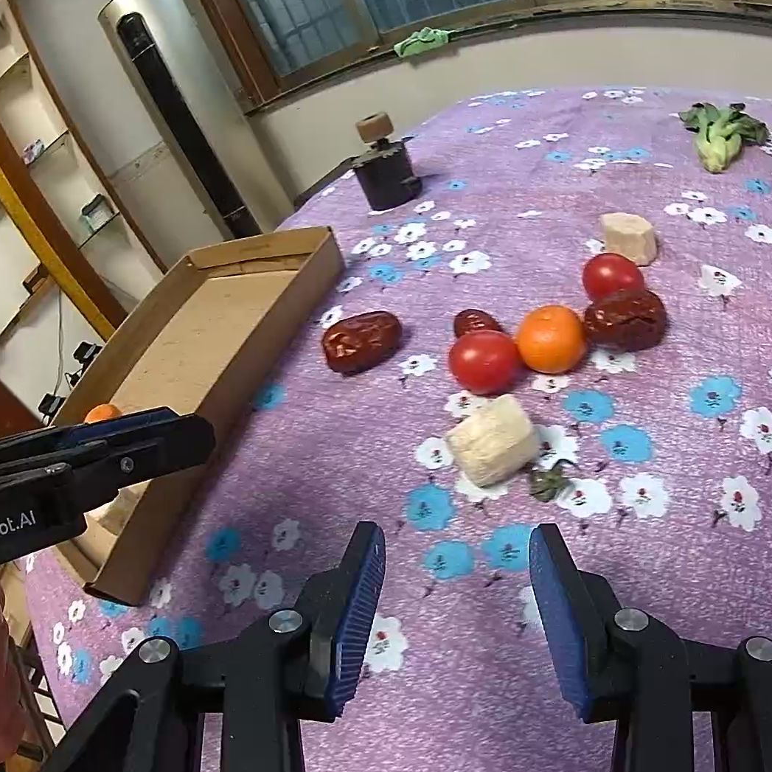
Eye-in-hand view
Between the orange fruit at (x=550, y=338) and the wrinkled brown-red date at (x=357, y=344), what's closest to the camera?
orange fruit
What width must the gripper clear to close on the orange fruit at (x=550, y=338) in centimeters? Leave out the unit.
3.1
is the wrinkled brown-red date at (x=357, y=344) over 2 cm wide
Yes
How long is the wrinkled brown-red date at (x=357, y=344) at its longest point in centimeters? Leave out the unit.
4.6
